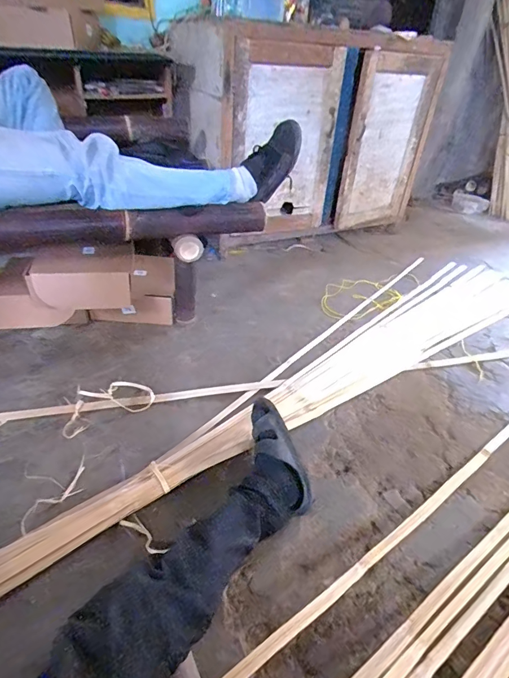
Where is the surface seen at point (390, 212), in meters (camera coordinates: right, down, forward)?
(0.621, -0.575, 1.804)

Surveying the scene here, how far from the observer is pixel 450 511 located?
2.617 ft

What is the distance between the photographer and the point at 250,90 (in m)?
1.266

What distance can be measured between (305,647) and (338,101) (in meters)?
1.535

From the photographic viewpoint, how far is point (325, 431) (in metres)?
0.952

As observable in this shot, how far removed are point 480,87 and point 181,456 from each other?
242.5cm

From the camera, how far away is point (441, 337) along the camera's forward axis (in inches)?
49.77

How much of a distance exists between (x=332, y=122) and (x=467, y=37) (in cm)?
104.6

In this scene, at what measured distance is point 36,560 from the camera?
2.134 ft

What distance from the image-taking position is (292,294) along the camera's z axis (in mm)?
1534

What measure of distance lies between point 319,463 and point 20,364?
2.771ft

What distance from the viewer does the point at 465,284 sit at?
155.8 centimetres

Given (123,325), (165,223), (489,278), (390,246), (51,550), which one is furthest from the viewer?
(390,246)

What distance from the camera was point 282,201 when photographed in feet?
5.037

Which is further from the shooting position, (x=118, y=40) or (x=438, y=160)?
(x=438, y=160)

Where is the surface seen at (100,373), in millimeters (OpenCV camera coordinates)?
(-429, 97, 1105)

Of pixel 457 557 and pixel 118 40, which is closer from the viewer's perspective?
pixel 457 557

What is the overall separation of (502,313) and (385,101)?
86.5cm

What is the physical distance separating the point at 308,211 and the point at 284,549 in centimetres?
129.8

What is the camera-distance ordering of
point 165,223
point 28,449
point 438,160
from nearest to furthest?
1. point 28,449
2. point 165,223
3. point 438,160

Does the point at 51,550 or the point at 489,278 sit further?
the point at 489,278

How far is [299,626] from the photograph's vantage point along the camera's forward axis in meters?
0.592

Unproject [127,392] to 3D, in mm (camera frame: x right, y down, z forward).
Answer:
(-320, 135, 1000)
